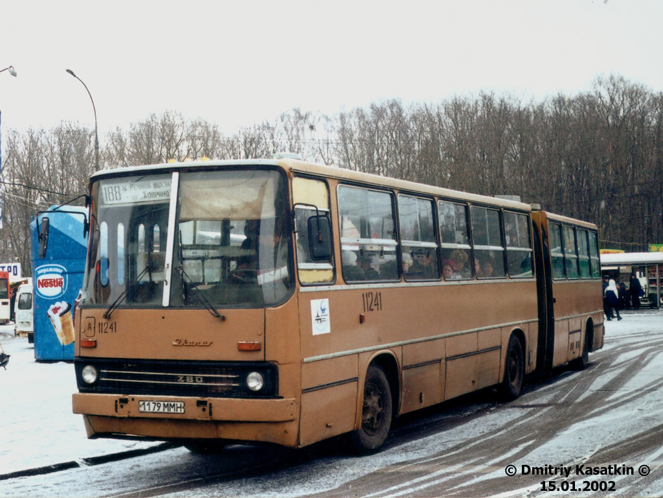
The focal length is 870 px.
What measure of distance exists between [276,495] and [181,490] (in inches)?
33.8

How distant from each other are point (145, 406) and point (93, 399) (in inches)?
22.2

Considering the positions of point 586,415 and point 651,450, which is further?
point 586,415

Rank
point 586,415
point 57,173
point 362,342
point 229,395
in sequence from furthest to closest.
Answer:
1. point 57,173
2. point 586,415
3. point 362,342
4. point 229,395

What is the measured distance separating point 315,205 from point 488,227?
5046 millimetres

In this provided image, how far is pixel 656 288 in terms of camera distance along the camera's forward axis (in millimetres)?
45125

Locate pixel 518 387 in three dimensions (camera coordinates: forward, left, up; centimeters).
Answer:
(1316, -281, -208)

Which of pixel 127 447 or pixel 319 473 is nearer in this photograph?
pixel 319 473

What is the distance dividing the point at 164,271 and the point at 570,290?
10.4m

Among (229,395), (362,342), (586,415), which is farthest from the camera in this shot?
(586,415)

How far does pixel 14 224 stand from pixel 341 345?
5441 centimetres

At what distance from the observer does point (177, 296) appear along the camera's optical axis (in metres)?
7.54

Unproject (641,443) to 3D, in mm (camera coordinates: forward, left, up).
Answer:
(8766, -3116, -1953)

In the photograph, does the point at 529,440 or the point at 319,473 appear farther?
the point at 529,440

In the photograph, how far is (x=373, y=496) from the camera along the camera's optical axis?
6.85m

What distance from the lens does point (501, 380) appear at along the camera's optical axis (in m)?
12.5

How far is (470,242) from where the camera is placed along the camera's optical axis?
459 inches

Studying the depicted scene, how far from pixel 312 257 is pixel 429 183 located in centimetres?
4501

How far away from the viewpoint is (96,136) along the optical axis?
3216cm

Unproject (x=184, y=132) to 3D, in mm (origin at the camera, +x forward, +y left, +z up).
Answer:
(49219, 8301, 6549)

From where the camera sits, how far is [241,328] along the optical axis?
7.27 meters

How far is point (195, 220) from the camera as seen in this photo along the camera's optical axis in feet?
24.8

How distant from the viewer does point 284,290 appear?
739cm
